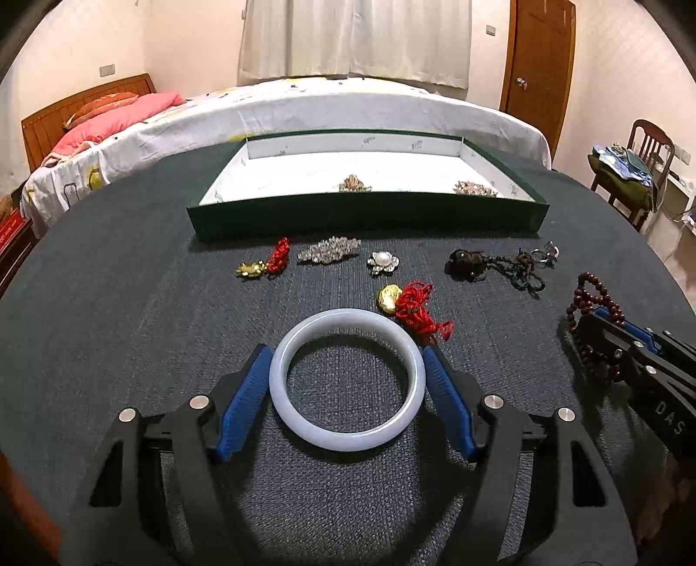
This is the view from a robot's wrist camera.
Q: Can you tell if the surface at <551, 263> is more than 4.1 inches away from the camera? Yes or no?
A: Yes
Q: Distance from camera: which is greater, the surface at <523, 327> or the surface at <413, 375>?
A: The surface at <523, 327>
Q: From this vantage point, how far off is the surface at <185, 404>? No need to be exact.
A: 3 inches
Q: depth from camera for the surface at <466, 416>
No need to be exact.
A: 3 inches
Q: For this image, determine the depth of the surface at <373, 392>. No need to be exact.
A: 5 inches
